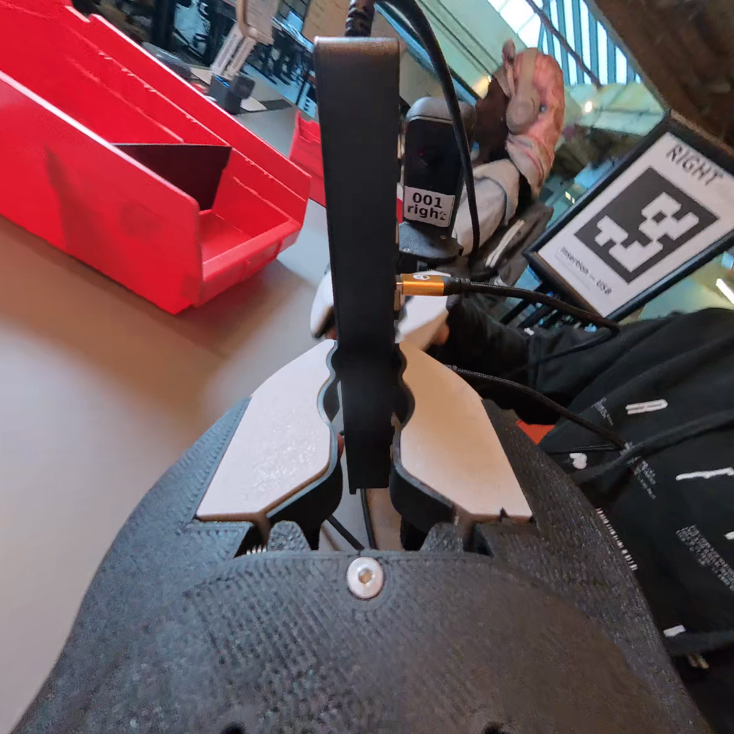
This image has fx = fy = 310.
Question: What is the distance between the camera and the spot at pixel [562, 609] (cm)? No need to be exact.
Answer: Somewhere near 5 cm.

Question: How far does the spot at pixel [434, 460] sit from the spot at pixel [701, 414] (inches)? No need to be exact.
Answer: I get 14 in.

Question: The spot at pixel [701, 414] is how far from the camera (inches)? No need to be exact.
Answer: That's 11 in.

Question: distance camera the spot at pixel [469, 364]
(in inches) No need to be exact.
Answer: Somewhere near 16 in.

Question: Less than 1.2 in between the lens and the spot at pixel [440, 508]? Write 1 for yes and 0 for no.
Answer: 0

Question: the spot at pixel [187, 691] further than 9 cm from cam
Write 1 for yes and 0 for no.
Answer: 0

